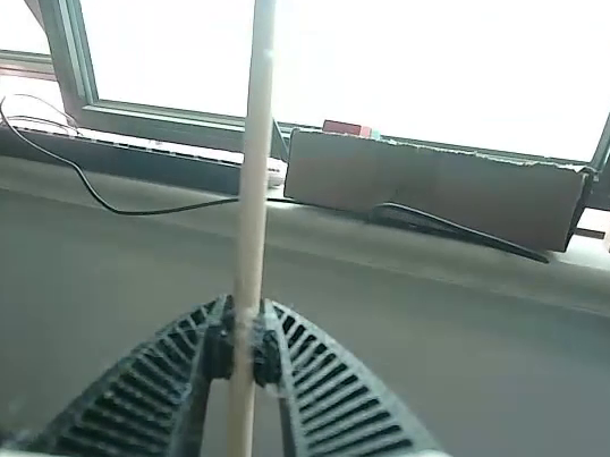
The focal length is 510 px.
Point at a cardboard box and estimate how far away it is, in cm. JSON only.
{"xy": [526, 203], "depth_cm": 30.7}
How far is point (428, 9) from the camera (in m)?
0.677
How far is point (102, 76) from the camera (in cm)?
88.0
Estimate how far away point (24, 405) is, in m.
0.515
